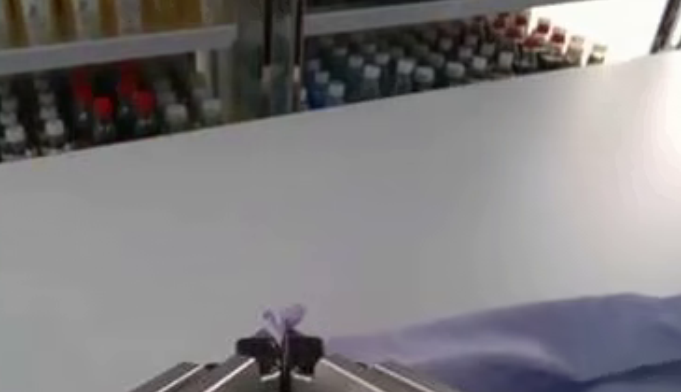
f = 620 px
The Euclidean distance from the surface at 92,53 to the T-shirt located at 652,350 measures 0.880 m.
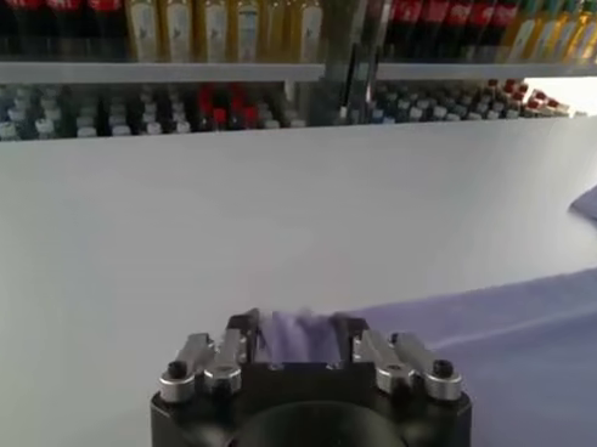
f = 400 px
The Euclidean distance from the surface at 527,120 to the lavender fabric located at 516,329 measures 0.423 m.
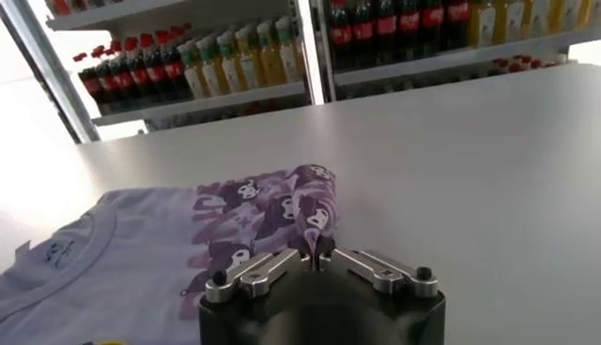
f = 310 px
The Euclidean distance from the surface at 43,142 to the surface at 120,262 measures 2.511 m.
